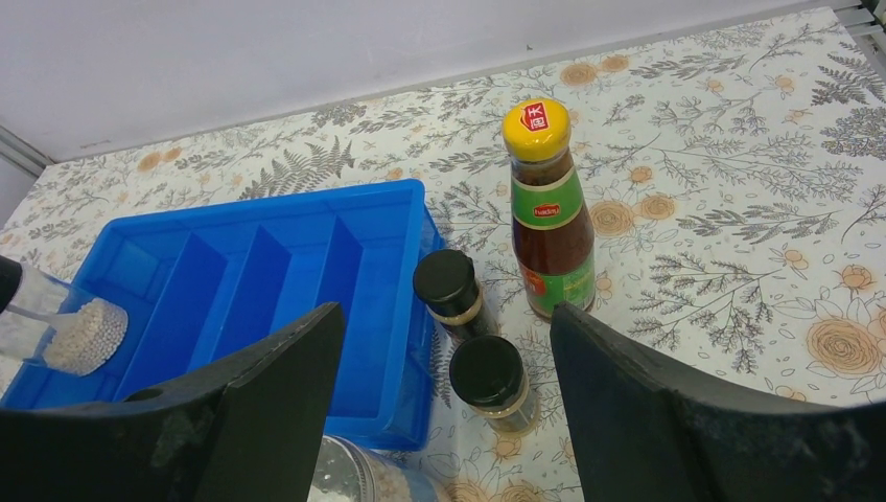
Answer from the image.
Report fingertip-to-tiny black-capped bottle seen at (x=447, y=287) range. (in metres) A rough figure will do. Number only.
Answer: 0.13
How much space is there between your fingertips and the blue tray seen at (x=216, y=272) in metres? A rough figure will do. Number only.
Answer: 0.41
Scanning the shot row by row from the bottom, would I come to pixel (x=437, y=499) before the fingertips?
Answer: yes
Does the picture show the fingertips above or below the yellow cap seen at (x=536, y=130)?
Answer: below
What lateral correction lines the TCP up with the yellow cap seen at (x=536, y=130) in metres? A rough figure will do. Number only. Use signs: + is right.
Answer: 0.04
